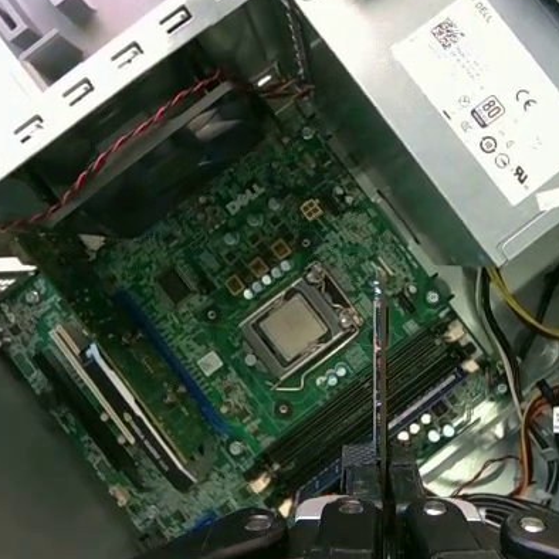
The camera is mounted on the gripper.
Before I pick it up, is the processor socket wider than 4 centimeters?
[A] Yes
[B] No
[A]
Taking depth into account, what's the distance between the green motherboard at (227, 314) and the processor socket at (310, 321)?
[A] 14.5 centimeters
[B] 8.7 centimeters
[C] 24.0 centimeters
[D] 5.3 centimeters
[D]
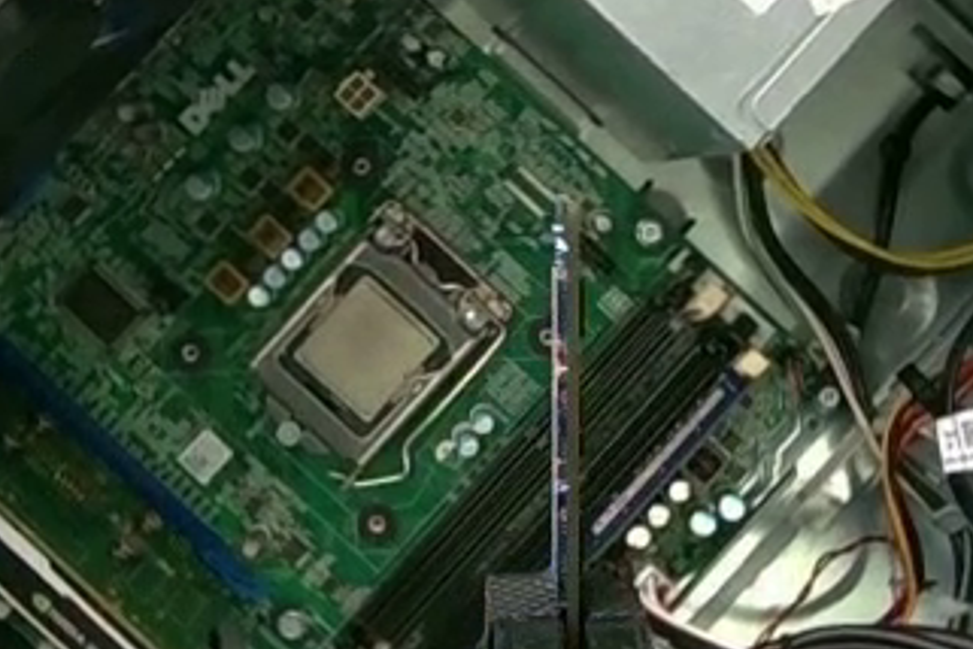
Taking depth into account, what's the distance between the processor socket at (401, 322) and the green motherboard at (207, 413)?
[A] 2.4 centimeters
[B] 3.9 centimeters
[C] 6.4 centimeters
[D] 1.5 centimeters
[C]
